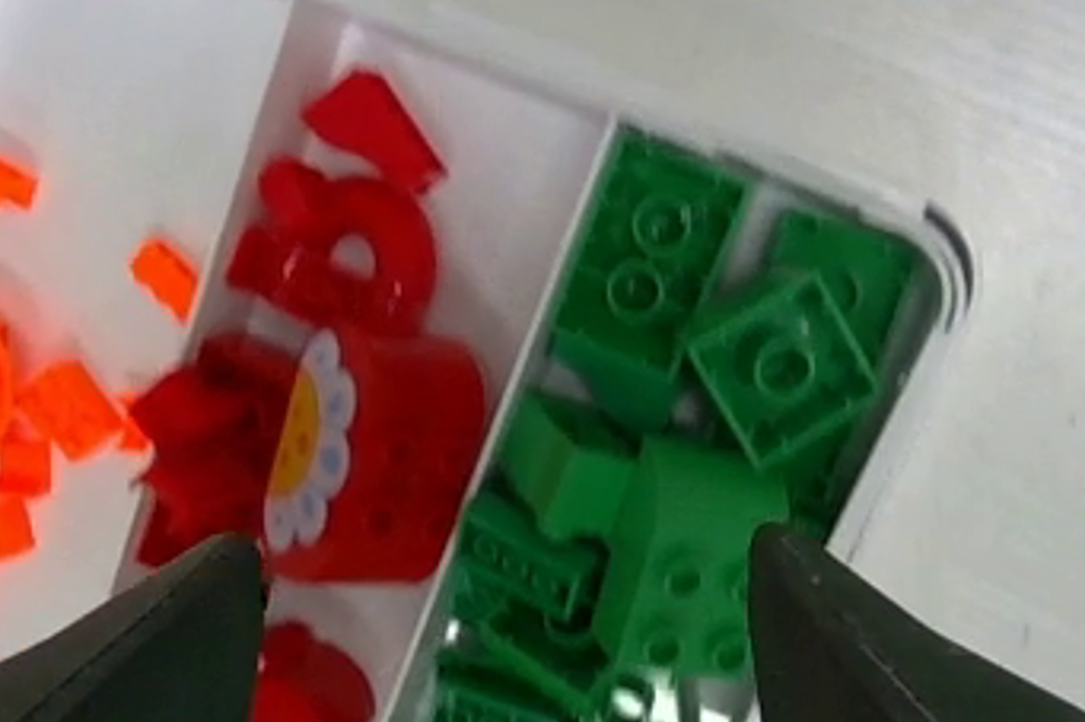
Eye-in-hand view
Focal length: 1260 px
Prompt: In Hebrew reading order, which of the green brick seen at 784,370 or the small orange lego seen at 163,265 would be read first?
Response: the green brick

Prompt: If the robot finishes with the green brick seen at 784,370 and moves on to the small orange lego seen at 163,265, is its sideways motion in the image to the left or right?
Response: left

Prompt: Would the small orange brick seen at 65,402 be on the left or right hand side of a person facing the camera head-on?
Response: right

